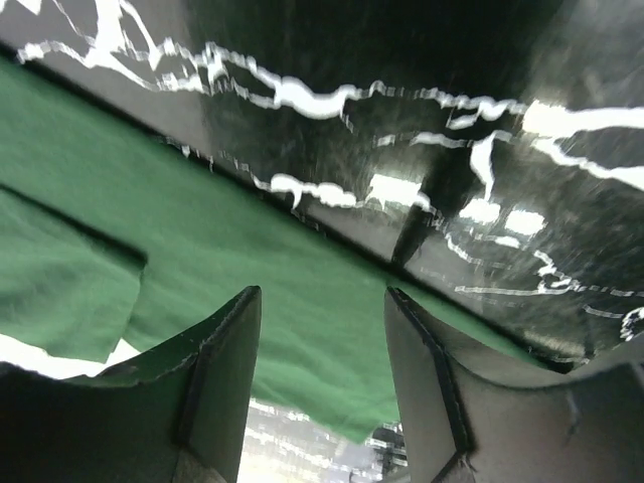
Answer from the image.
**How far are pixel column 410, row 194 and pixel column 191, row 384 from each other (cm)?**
8 centimetres

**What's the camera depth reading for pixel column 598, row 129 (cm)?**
9 centimetres

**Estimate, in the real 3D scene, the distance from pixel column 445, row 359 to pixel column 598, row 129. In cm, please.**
6 centimetres

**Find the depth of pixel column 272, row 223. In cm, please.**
15 centimetres

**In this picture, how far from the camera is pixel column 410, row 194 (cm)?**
12 centimetres

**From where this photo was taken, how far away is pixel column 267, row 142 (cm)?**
12 centimetres

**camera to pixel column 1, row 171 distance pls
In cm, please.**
16 centimetres

